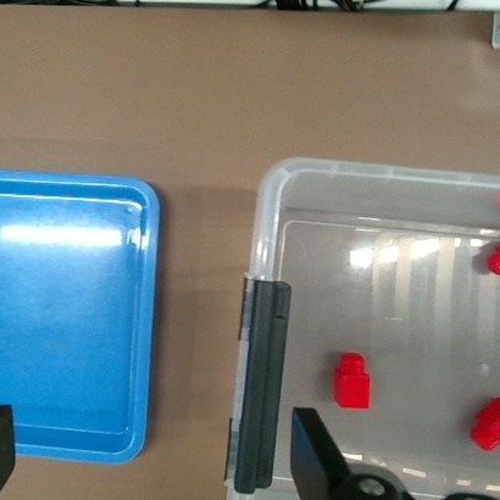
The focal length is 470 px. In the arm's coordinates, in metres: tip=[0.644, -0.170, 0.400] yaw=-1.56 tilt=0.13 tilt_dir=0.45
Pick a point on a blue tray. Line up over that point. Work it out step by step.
Blue tray: pixel (44, 312)
Where the gripper would land: (193, 318)
Offset right in the picture ≈ -0.181 m
Offset up in the picture ≈ 0.009 m
Picture right, in the arm's axes = (cos(yaw), sin(yaw)) = (cos(-1.56), sin(-1.56)) = (0.011, -1.000)
Picture up, in the arm's axes = (-sin(yaw), cos(yaw)) = (1.000, 0.011)
Move = offset right · picture right + offset up · picture up = -0.181 · (0.011, -1.000) + 0.009 · (1.000, 0.011) = (0.007, 0.181) m
Target = tip + move = (0.644, -0.170) + (0.007, 0.181) = (0.651, 0.011) m
Distance to move = √(0.007² + 0.181²) = 0.181 m
Lined up before the move (within 0.02 m)? 0.181 ≥ 0.02, so no
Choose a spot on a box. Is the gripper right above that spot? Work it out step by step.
Box: pixel (276, 203)
Where the gripper would land: (193, 318)
Offset right in the picture ≈ 0.076 m
Offset up in the picture ≈ 0.110 m
Picture right, in the arm's axes = (cos(yaw), sin(yaw)) = (cos(-1.56), sin(-1.56)) = (0.011, -1.000)
Picture up, in the arm's axes = (-sin(yaw), cos(yaw)) = (1.000, 0.011)
Move = offset right · picture right + offset up · picture up = 0.076 · (0.011, -1.000) + 0.110 · (1.000, 0.011) = (0.111, -0.075) m
Target = tip + move = (0.644, -0.170) + (0.111, -0.075) = (0.755, -0.245) m
Distance to move = √(0.111² + (-0.075)²) = 0.134 m
Lined up (within 0.02 m)? 0.134 ≥ 0.02, so no
